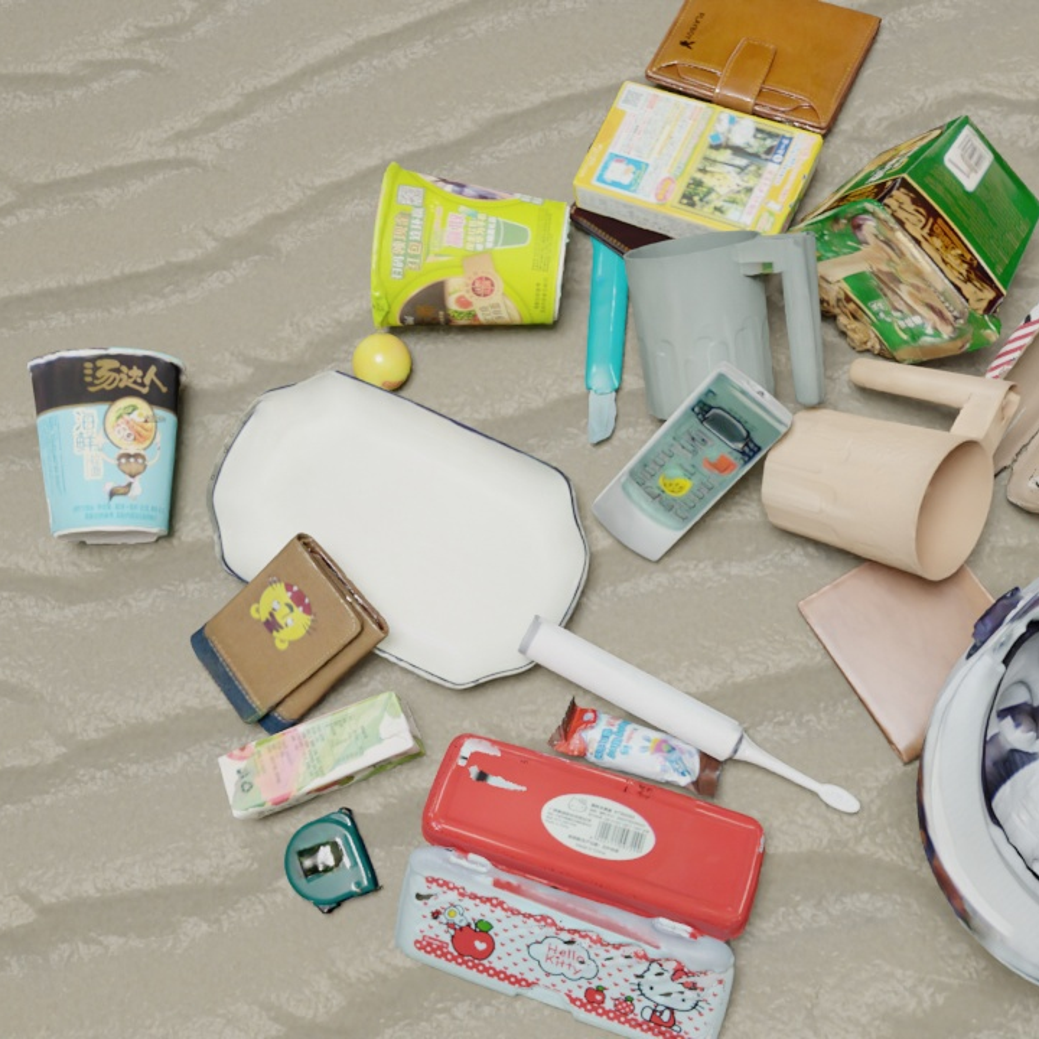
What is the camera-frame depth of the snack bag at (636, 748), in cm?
81.3
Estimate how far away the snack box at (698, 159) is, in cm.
87.5
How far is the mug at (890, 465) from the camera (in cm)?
78.2
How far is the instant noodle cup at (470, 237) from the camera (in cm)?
88.4
